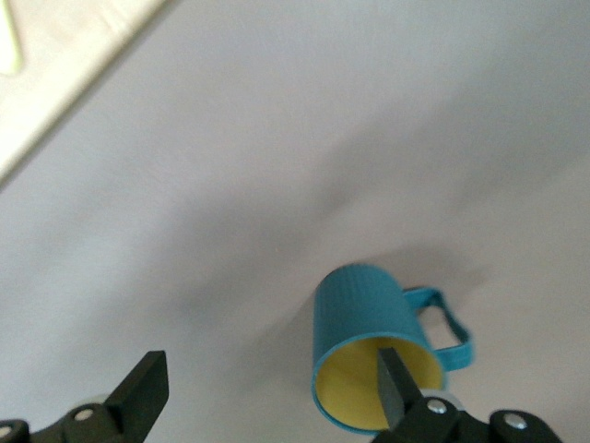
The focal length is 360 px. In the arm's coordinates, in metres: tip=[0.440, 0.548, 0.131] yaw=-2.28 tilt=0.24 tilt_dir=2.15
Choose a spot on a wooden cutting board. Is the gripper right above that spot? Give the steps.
Wooden cutting board: at (58, 43)
Where the gripper would land: (293, 238)
Offset right in the picture ≈ -0.146 m
Offset up in the picture ≈ 0.144 m
Picture right, in the arm's axes = (cos(yaw), sin(yaw)) = (cos(-2.28), sin(-2.28)) = (-0.651, -0.759)
Picture up, in the arm's axes = (-sin(yaw), cos(yaw)) = (0.759, -0.651)
Move = offset right · picture right + offset up · picture up = -0.146 · (-0.651, -0.759) + 0.144 · (0.759, -0.651) = (0.204, 0.017) m
New position = tip + move = (0.440, 0.548) + (0.204, 0.017) = (0.644, 0.565) m
Length of the move = √(0.204² + 0.017²) = 0.205 m
Lined up (within 0.02 m)? 0.205 ≥ 0.02, so no
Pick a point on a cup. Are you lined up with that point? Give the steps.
Cup: at (363, 311)
Where the gripper would land: (293, 238)
Offset right in the picture ≈ 0.050 m
Offset up in the picture ≈ -0.018 m
Picture right, in the arm's axes = (cos(yaw), sin(yaw)) = (cos(-2.28), sin(-2.28)) = (-0.651, -0.759)
Picture up, in the arm's axes = (-sin(yaw), cos(yaw)) = (0.759, -0.651)
Move = offset right · picture right + offset up · picture up = 0.050 · (-0.651, -0.759) + (-0.018) · (0.759, -0.651) = (-0.046, -0.026) m
New position = tip + move = (0.440, 0.548) + (-0.046, -0.026) = (0.394, 0.522) m
Length of the move = √((-0.046)² + (-0.026)²) = 0.053 m
Lined up (within 0.02 m)? 0.053 ≥ 0.02, so no
